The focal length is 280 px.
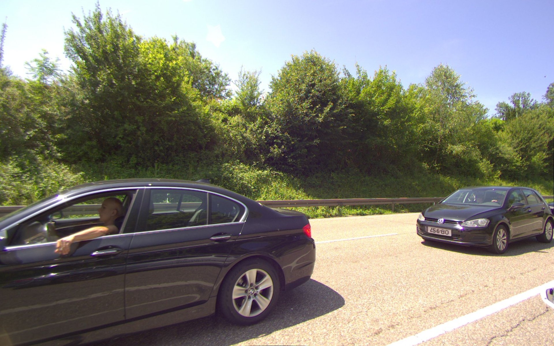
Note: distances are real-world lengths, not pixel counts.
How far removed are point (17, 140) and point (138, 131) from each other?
486 cm

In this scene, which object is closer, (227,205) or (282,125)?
(227,205)

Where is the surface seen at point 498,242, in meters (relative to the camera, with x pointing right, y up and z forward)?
(4.77, -1.41, 6.19)

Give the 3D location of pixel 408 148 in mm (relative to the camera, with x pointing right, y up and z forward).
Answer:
(9927, 1975, 21840)

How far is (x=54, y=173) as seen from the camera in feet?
35.1

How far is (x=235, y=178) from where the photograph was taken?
13960mm

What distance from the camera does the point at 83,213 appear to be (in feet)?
11.8

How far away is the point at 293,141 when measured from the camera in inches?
632

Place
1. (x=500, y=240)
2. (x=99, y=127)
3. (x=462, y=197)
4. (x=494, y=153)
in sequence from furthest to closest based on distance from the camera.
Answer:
1. (x=494, y=153)
2. (x=99, y=127)
3. (x=462, y=197)
4. (x=500, y=240)

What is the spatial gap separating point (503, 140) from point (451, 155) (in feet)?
25.3

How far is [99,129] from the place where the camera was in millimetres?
12231

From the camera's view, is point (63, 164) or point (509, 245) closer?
point (509, 245)

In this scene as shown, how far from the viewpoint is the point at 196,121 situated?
1485 cm

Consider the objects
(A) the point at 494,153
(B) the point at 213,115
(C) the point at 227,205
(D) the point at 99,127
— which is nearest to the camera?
(C) the point at 227,205

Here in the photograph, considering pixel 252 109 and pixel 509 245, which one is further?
pixel 252 109

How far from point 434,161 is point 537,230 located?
721 inches

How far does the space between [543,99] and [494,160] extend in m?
43.2

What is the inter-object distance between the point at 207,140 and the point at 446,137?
20714mm

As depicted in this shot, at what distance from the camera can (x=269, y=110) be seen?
17.0 m

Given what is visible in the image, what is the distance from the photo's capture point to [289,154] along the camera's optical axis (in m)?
16.7

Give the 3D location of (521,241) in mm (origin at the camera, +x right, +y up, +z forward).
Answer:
(6008, -1579, 7047)

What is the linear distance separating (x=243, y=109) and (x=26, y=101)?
1045cm

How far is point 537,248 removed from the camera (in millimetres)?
6261
